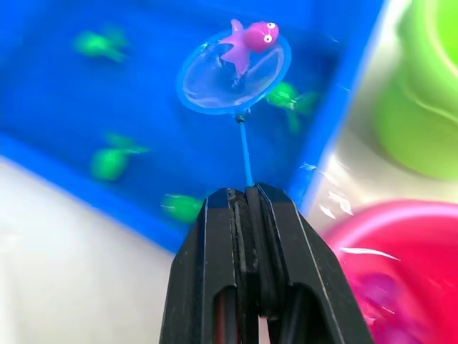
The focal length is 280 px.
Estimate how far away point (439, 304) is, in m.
0.150
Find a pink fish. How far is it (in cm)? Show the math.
Position in the image: (260, 36)
Edge pixels: (224, 59), (263, 21)
Size in the image = sqrt((263 - 224)^2 + (59 - 21)^2) = 54 px
Real size ≈ 3.5 cm
Depth = focal length * real size / size in the image = 280 * 3.5 / 54 = 18.1 cm
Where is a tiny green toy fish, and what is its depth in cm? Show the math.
Position in the image: (110, 161)
Edge pixels: (102, 179), (130, 139)
Size in the image = sqrt((130 - 102)^2 + (179 - 139)^2) = 49 px
Real size ≈ 3.4 cm
Depth = focal length * real size / size in the image = 280 * 3.4 / 49 = 19.4 cm
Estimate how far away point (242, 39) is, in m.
0.177
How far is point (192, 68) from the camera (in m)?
0.190
